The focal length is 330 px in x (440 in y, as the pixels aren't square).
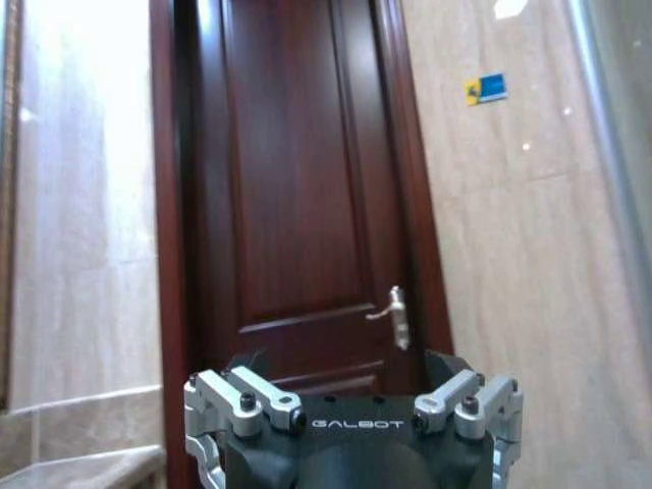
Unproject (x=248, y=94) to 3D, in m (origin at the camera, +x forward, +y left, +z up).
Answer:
(1.223, 0.306, 0.424)

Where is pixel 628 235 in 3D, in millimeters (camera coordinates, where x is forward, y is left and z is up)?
(925, -832, 24)

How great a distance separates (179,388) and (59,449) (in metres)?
0.374

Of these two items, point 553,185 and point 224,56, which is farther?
point 224,56

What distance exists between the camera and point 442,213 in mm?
1004

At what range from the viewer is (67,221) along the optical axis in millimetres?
1092

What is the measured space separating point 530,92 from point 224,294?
1100 mm

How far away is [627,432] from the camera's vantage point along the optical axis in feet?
2.872

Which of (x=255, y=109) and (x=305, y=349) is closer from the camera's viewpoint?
(x=305, y=349)

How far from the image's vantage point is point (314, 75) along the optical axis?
1.214 m

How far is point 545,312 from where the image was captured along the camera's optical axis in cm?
93.6

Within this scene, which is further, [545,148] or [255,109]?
[255,109]

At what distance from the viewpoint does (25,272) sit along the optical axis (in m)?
1.035

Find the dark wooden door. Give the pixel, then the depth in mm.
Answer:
[295, 204], 1150 mm

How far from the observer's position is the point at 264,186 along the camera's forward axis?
1167 millimetres

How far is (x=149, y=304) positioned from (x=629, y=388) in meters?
1.385

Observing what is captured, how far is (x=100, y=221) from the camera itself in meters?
1.086

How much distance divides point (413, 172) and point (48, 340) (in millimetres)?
1204
